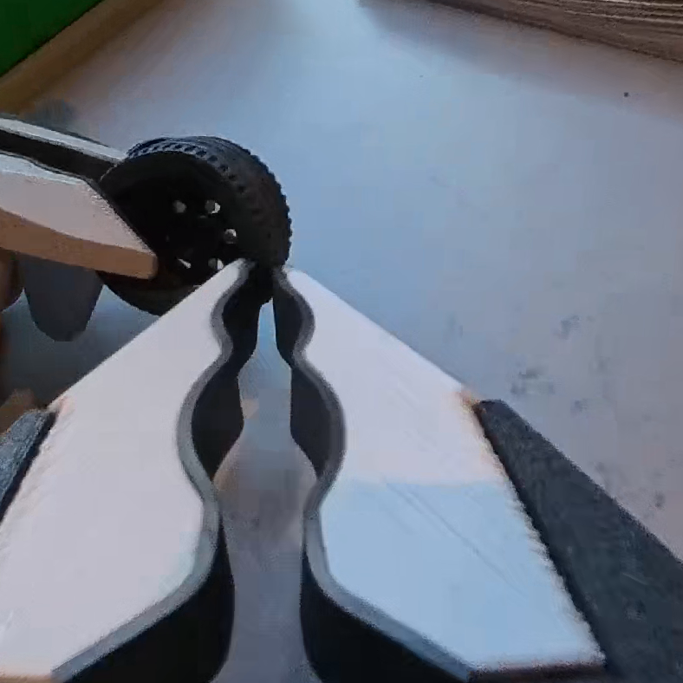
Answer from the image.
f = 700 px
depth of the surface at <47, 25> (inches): 14.3
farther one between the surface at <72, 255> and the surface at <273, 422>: surface at <273, 422>
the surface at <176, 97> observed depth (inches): 12.3
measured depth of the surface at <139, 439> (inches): 3.4
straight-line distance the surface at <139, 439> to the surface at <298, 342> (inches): 1.4
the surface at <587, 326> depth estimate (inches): 8.1
